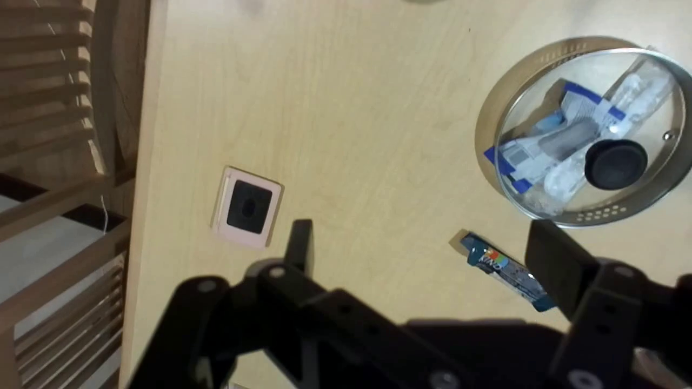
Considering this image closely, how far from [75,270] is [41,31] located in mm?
453

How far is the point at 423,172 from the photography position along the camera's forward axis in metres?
0.500

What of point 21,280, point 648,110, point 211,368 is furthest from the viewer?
point 21,280

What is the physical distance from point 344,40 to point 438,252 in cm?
30.5

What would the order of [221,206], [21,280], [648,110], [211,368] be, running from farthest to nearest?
1. [21,280]
2. [221,206]
3. [648,110]
4. [211,368]

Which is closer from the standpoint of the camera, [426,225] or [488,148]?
[488,148]

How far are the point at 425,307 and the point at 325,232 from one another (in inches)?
7.70

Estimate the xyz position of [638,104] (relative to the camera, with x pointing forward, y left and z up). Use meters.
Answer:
(0.421, -0.307, 0.097)

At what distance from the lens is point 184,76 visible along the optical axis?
0.485 metres

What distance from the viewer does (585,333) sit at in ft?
0.272

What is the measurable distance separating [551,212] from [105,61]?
790 mm

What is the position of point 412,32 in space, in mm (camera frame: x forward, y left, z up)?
(427, -69, 176)

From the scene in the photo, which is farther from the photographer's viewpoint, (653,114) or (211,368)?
(653,114)

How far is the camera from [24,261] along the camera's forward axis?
1.256 metres

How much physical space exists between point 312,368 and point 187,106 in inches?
18.66

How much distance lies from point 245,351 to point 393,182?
1.351ft

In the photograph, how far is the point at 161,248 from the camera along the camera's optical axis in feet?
2.038

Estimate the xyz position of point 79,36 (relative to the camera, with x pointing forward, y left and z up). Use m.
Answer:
(0.690, 0.468, 0.277)

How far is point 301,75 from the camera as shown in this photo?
464 millimetres

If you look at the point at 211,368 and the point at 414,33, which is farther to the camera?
the point at 414,33

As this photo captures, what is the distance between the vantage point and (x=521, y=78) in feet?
1.421

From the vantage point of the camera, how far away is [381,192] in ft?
1.712

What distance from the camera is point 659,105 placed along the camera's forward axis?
42.4cm
